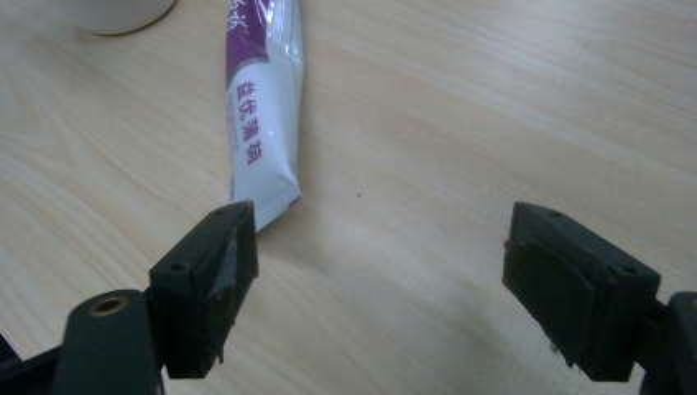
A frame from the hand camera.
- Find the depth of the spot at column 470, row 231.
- 0.139 metres
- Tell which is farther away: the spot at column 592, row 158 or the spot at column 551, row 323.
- the spot at column 592, row 158
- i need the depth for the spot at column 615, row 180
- 0.142 metres
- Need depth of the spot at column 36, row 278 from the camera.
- 0.148 metres
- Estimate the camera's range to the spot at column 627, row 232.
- 0.132 metres
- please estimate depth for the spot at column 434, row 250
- 0.137 metres
